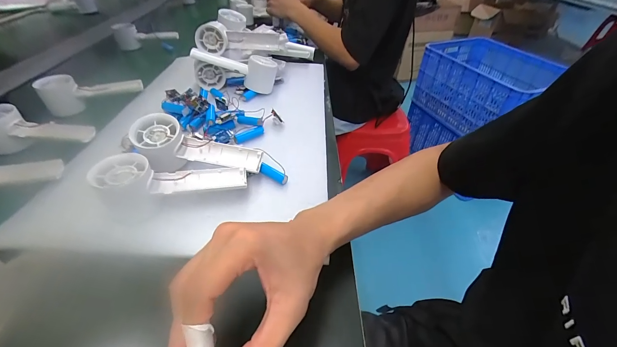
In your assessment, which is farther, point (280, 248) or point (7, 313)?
point (7, 313)

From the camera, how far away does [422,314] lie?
0.427 metres

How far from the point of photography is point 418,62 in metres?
2.562

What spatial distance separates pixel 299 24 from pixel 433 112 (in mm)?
1004

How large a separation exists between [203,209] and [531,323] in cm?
34.0

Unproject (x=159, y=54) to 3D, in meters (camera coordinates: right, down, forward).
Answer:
(-0.405, -0.324, 0.774)

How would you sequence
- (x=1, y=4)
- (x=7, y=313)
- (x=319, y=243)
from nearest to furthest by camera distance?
(x=319, y=243), (x=7, y=313), (x=1, y=4)

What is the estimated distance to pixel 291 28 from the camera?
0.874 metres

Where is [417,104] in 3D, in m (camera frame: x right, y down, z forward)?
(0.643, -0.405, 1.675)

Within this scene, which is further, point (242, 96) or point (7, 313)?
point (242, 96)

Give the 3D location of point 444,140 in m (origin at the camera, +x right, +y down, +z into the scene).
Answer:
(0.743, -0.184, 1.556)

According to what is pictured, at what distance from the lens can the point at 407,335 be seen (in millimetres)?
412

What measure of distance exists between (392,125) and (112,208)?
97.6 cm

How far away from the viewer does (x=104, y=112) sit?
1.770ft

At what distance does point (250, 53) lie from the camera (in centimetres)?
59.9

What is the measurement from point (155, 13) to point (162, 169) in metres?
1.067

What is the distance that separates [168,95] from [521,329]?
0.592 m

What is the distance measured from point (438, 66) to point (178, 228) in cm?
156.8

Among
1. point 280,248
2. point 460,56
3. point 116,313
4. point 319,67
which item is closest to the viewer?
point 280,248

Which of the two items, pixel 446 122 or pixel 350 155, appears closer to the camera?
pixel 350 155

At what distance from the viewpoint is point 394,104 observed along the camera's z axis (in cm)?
106.2

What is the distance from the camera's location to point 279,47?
0.599m

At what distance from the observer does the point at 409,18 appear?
3.063 ft
